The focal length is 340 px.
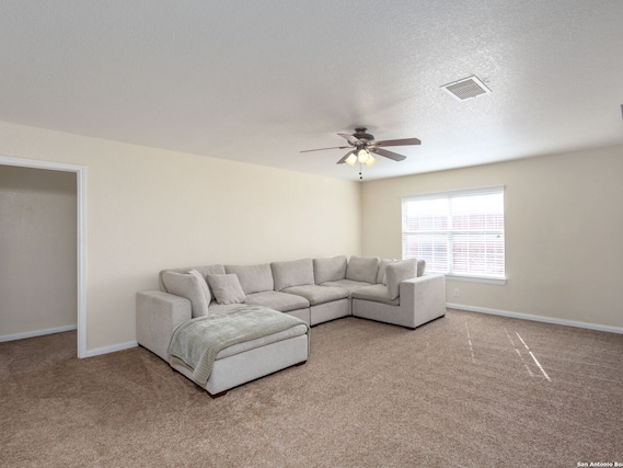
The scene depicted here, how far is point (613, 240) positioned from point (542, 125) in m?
2.09

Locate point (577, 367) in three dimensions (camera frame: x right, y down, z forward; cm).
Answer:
(259, 130, 327)

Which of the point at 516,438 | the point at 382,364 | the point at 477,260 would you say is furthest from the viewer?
the point at 477,260

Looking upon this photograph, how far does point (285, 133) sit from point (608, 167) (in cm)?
421

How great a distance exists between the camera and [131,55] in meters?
2.20

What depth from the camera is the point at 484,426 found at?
7.65 ft

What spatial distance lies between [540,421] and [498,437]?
16.8 inches

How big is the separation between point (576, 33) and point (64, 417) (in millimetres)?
4240

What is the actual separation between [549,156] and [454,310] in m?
2.77

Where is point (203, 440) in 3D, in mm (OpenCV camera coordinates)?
(-710, 1352, 2279)

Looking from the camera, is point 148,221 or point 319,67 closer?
point 319,67

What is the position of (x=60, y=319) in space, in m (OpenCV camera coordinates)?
(-3.59, 1.22, 5.03)

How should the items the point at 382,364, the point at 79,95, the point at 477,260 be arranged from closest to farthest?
the point at 79,95 < the point at 382,364 < the point at 477,260

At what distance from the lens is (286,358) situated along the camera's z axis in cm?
336

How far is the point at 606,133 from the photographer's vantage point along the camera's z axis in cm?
379

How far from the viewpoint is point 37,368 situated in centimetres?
356

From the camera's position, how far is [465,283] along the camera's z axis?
5795mm

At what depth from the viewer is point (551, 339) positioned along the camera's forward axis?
413 centimetres

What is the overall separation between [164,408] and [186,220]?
2.60 meters

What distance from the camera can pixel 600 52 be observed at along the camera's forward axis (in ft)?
6.95

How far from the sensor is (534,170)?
5002mm

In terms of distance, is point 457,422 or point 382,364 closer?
point 457,422

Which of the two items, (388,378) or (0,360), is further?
(0,360)
